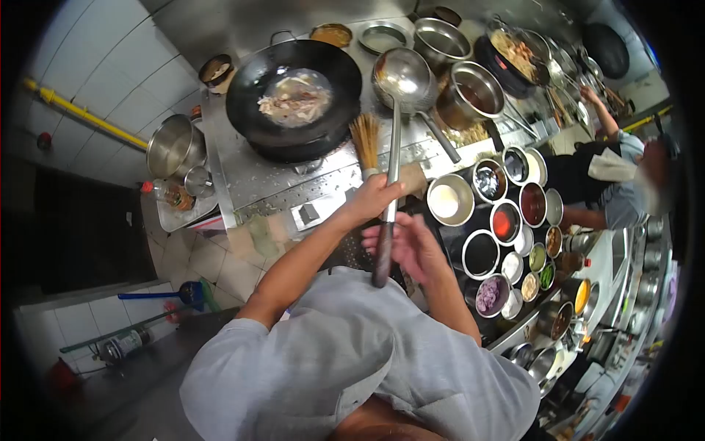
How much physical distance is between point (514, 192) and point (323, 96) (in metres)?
0.757

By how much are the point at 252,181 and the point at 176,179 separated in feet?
1.017

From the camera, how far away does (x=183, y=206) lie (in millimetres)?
711

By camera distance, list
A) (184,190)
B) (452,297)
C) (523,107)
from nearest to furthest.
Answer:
(452,297)
(184,190)
(523,107)

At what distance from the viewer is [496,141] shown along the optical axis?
746 mm

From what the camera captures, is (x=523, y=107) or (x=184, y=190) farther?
(x=523, y=107)

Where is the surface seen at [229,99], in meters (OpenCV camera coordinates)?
(-0.362, -0.353, 0.593)

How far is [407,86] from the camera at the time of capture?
0.496 meters

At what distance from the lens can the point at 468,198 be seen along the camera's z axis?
695 millimetres

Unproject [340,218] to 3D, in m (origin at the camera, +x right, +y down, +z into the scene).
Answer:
(-0.004, 0.015, 0.383)

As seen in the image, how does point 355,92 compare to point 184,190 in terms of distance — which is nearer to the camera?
point 355,92

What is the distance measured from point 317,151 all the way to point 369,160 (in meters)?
0.182

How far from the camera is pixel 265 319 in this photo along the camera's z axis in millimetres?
318

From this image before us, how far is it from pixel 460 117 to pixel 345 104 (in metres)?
0.440

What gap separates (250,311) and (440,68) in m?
0.969

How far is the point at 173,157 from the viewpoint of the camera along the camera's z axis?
2.640 ft

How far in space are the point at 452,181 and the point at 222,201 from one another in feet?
2.631

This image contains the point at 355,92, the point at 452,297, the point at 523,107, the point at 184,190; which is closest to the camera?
the point at 452,297

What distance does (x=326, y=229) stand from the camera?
1.243ft

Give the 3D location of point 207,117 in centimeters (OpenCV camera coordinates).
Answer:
(-57.3, -39.0, 76.8)

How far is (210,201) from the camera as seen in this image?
0.752 m

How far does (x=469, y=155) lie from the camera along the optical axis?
0.754m

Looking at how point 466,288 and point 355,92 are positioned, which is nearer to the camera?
point 355,92
